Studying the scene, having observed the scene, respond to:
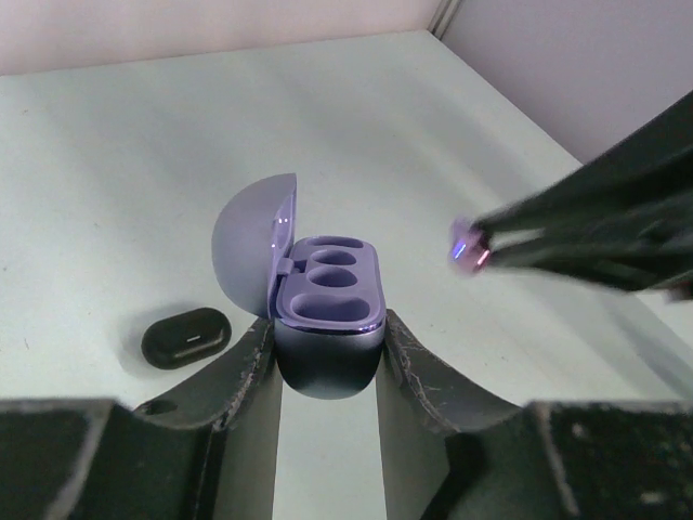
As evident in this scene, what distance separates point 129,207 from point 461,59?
0.752 meters

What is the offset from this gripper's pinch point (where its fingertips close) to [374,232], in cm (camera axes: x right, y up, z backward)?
(3.4, 4.9, -36.6)

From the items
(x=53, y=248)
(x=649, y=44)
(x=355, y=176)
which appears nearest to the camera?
(x=53, y=248)

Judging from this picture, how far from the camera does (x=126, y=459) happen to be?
0.108ft

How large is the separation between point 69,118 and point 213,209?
173mm

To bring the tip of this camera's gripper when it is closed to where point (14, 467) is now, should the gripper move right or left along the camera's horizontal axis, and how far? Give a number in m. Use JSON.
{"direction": "left", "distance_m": 0.018}

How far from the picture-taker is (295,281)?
11.7 centimetres

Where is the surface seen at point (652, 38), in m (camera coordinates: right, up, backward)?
(0.463, 0.335, -0.707)

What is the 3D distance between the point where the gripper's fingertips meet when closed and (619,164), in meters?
0.134

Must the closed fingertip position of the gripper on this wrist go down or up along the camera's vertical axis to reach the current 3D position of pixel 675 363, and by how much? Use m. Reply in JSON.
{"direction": "down", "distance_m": 0.106}

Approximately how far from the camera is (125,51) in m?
0.537

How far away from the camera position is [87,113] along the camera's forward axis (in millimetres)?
471

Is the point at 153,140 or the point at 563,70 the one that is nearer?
the point at 153,140

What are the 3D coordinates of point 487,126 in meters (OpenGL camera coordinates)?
(0.227, 0.215, -0.753)

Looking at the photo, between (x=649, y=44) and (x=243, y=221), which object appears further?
(x=649, y=44)

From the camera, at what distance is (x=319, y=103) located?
0.625 metres

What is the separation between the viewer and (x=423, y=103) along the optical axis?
725mm

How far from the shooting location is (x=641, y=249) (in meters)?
0.183

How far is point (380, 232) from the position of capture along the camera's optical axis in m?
0.518

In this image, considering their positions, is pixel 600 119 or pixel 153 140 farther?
pixel 600 119

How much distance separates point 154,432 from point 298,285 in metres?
0.083

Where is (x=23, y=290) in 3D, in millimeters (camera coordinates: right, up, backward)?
(-243, -23, -344)

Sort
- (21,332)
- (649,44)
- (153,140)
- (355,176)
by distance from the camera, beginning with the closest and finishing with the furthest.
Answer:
1. (21,332)
2. (153,140)
3. (355,176)
4. (649,44)

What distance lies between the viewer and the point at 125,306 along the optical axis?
1.197 feet

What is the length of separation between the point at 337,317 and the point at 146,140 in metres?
0.441

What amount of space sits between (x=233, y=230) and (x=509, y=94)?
0.907 meters

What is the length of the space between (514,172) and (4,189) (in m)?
0.626
